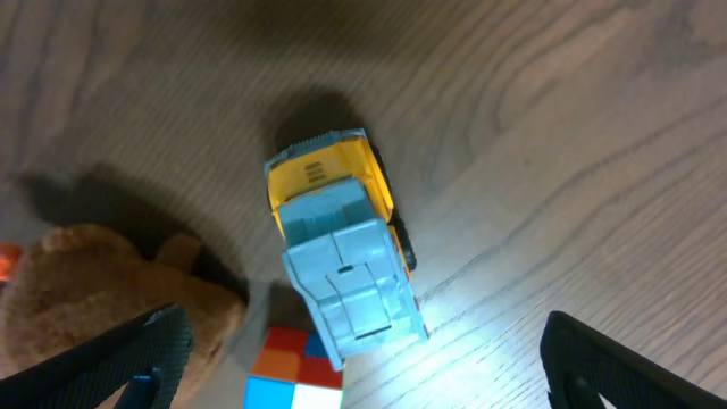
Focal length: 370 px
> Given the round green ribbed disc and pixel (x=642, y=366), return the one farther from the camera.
not in this picture
> Estimate how far the toy truck at (x=342, y=250) lies from pixel (x=339, y=303) in the physical scene. (Unit: cm) Number only.
3
